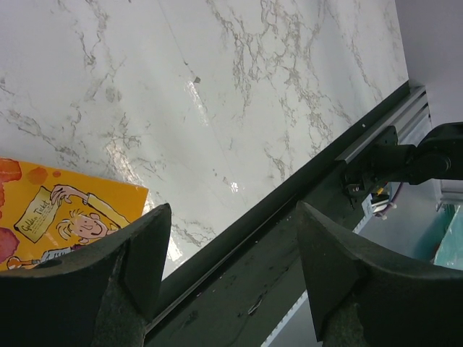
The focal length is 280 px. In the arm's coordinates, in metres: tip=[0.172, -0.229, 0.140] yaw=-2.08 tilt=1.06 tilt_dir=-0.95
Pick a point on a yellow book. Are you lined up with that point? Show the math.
Yellow book: at (56, 211)
Going straight down, the gripper lands at: (145, 199)
Offset right in the image ≈ -0.071 m
Offset up in the image ≈ -0.004 m
Image right, in the arm's axes = (cos(yaw), sin(yaw)) = (cos(-2.08), sin(-2.08)) = (-0.487, -0.873)
Image up, in the arm's axes = (-sin(yaw), cos(yaw)) = (0.873, -0.487)
Move = offset right · image right + offset up · image up = -0.071 · (-0.487, -0.873) + (-0.004) · (0.873, -0.487) = (0.031, 0.064) m
New position = tip + move = (0.172, -0.229) + (0.031, 0.064) = (0.203, -0.165) m
Length of the move = √(0.031² + 0.064²) = 0.071 m
Lined up (within 0.02 m)? 0.071 ≥ 0.02, so no
